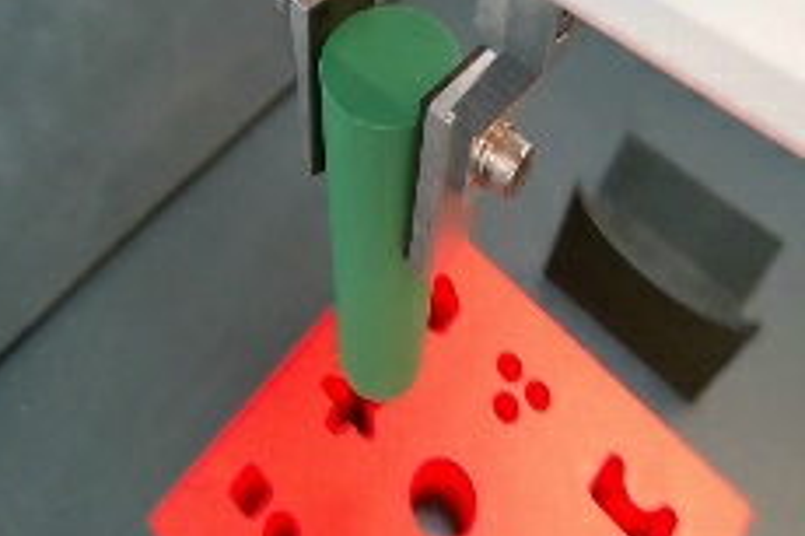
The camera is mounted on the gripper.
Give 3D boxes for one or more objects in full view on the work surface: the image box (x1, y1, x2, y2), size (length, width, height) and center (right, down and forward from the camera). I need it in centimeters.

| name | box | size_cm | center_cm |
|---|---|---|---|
| black curved block | [546, 140, 780, 399] | [11.8, 11.4, 6.4] | [18.5, -0.7, 40.0] |

